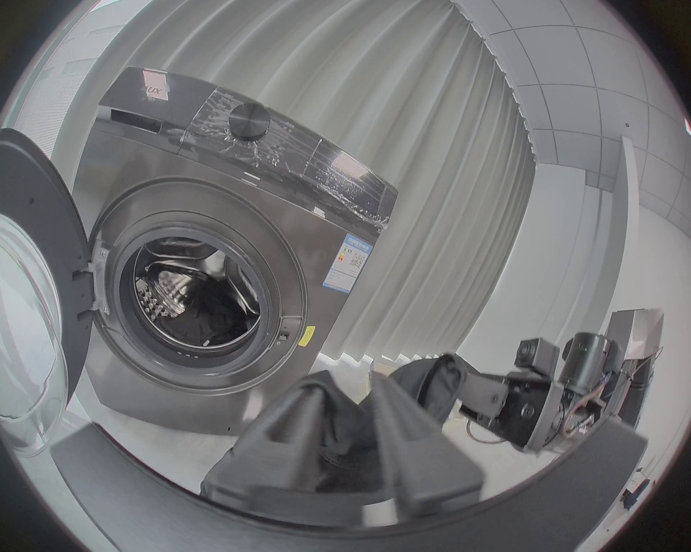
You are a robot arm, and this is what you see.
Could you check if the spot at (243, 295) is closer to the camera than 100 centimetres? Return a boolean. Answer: true
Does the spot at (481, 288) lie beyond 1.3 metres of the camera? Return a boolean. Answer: true
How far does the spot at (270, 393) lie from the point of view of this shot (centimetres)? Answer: Roughly 41 centimetres.
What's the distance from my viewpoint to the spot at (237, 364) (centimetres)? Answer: It's roughly 35 centimetres from the lens.
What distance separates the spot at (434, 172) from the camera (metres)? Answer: 0.87 metres from the camera.
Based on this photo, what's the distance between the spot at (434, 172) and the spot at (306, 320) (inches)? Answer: Estimated: 39 inches.
